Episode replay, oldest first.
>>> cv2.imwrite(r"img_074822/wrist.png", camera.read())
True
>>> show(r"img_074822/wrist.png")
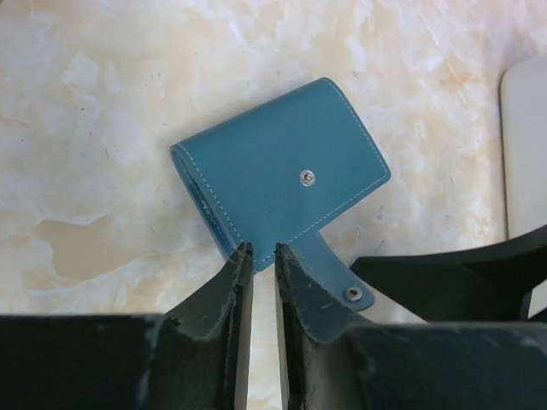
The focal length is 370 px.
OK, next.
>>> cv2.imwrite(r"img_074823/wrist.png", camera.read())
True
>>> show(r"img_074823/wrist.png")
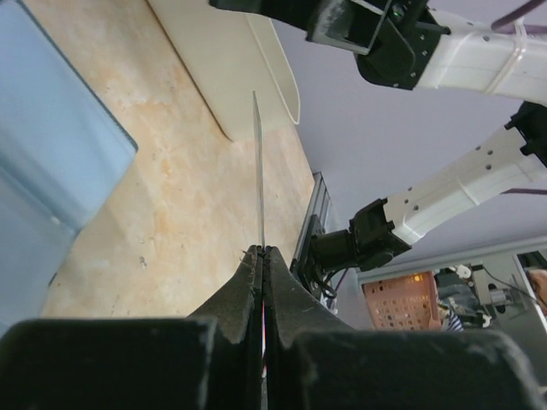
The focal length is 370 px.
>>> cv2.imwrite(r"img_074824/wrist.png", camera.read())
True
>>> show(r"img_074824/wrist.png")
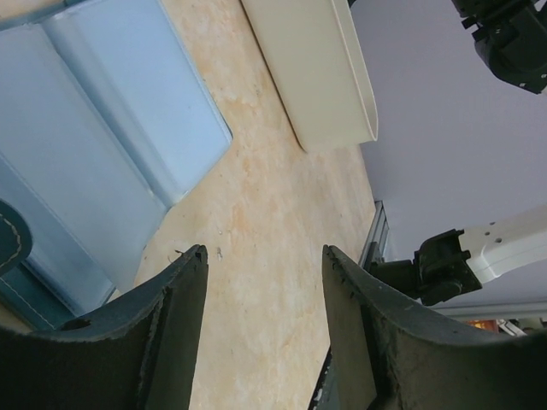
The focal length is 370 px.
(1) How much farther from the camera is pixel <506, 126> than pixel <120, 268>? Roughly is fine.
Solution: by 59 cm
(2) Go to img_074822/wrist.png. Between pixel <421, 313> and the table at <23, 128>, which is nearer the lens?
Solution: Pretty sure it's the table at <23, 128>.
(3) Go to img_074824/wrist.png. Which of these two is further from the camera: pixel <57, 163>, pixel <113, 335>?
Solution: I'd go with pixel <57, 163>.
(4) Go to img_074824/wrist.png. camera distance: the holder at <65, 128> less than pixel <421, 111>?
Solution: Yes
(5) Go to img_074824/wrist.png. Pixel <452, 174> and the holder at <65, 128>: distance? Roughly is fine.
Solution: That's roughly 81 cm.
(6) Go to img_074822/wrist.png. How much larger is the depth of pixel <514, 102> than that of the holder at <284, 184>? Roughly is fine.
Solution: That's about 16 cm.
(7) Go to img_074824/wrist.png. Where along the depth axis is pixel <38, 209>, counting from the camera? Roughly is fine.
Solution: The depth is 12 cm.
